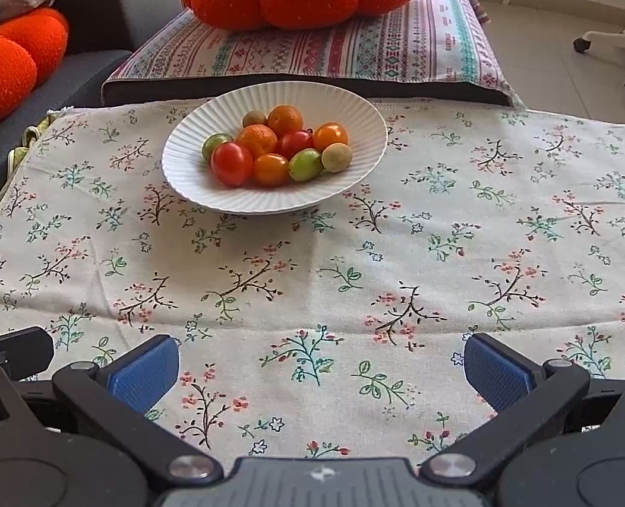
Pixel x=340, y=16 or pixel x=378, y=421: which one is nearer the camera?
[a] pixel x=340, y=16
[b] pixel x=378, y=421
b

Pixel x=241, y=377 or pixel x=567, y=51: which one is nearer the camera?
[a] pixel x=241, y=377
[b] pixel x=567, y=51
a

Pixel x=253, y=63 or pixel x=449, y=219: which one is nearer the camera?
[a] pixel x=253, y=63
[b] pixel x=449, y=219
b

